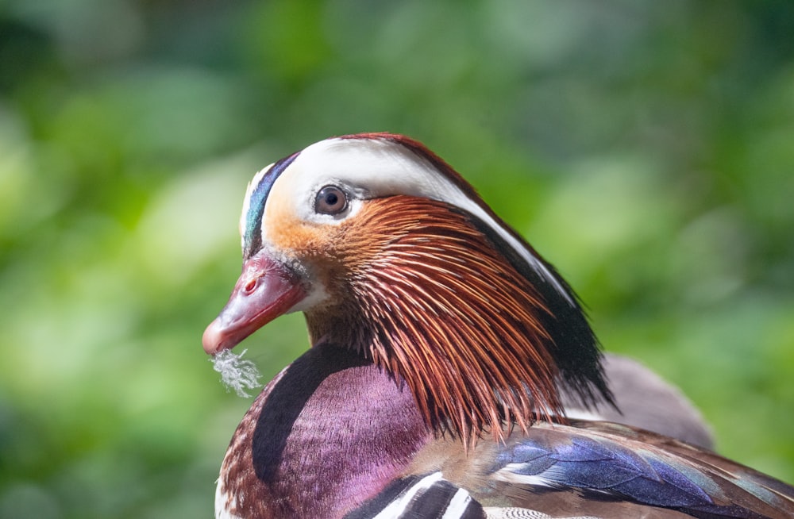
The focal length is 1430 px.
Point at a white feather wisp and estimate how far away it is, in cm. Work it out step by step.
Position in the image: (237, 372)
Edge pixels: (217, 354), (256, 388)
Size in pixels = sqrt((256 - 217)^2 + (388 - 354)^2) = 52 px
True size: about 1.3 cm
Depth = focal length * true size / size in pixels = 1430 * 1.3 / 52 = 35.8 cm
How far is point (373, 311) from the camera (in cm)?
36.6
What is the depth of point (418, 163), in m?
0.36
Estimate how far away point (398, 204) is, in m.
0.36
